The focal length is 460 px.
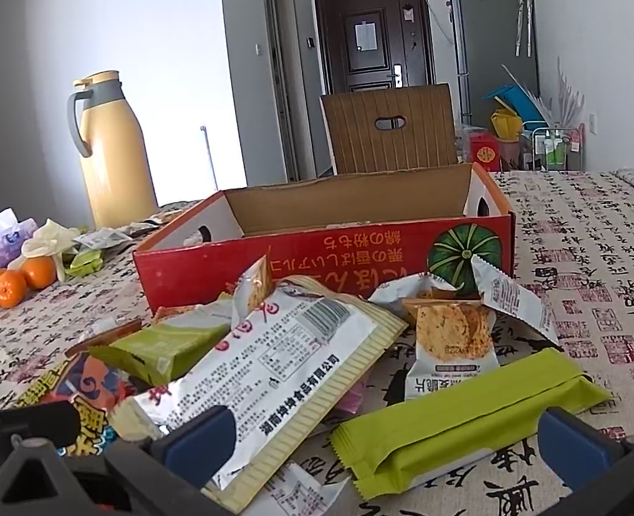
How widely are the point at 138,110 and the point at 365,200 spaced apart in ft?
9.629

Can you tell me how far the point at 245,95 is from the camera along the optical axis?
3.024 metres

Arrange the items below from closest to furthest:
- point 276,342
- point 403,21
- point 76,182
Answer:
point 276,342 → point 76,182 → point 403,21

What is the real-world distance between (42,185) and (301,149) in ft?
7.629

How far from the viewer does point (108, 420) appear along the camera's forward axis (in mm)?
230

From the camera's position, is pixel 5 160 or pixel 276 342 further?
pixel 5 160

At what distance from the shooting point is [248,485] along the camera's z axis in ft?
0.618

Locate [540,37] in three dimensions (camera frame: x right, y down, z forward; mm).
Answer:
(1341, -1439, 2460)

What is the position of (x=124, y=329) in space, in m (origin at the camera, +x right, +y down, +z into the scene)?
(-0.140, 0.047, 0.311)

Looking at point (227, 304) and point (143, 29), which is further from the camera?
point (143, 29)

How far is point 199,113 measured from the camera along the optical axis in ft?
9.514

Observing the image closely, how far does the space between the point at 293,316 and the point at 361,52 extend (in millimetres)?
4817

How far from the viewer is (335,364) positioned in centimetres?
24.9

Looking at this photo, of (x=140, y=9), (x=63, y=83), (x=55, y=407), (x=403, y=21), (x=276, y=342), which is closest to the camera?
(x=55, y=407)

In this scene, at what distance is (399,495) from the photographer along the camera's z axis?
0.186 m

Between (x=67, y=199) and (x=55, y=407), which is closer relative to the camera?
(x=55, y=407)

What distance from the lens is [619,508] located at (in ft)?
0.178

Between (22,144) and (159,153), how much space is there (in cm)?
151.2

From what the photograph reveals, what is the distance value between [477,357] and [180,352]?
165mm

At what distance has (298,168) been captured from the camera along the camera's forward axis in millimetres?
4087

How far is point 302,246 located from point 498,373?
18.2 centimetres

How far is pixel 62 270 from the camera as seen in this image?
1.982 feet

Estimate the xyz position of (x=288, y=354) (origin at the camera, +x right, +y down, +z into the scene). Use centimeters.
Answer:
(-1.6, 5.1, 24.3)
